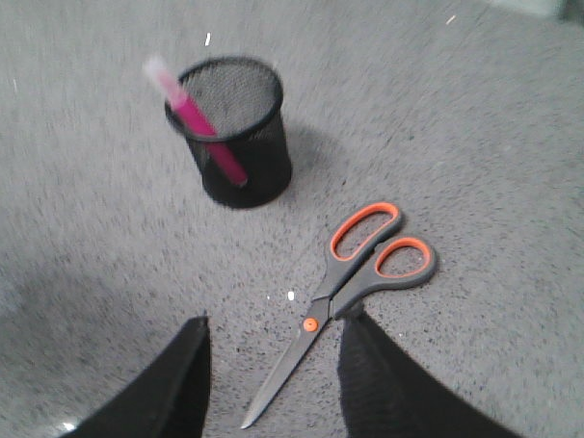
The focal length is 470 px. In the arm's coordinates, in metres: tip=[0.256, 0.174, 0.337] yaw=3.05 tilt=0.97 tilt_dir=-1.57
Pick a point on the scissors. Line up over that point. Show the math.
Scissors: at (354, 276)
Spot straight below the gripper: below the image
Error right in the image ≈ 0.029 m
Error up in the image ≈ 0.127 m
Image right, in the arm's axes = (cos(yaw), sin(yaw)) = (cos(3.05), sin(3.05)) = (-0.996, 0.091)
Image up, in the arm's axes = (-sin(yaw), cos(yaw)) = (-0.091, -0.996)
Move = error right * image right + error up * image up = 0.029 * (-0.996, 0.091) + 0.127 * (-0.091, -0.996) = (-0.040, -0.124) m
New position = tip + move = (0.256, 0.174) + (-0.040, -0.124) = (0.216, 0.050) m
Distance to move = sqrt((-0.040)^2 + (-0.124)^2) = 0.130 m
Already lined up (within 0.02 m)? 0.130 >= 0.02, so no
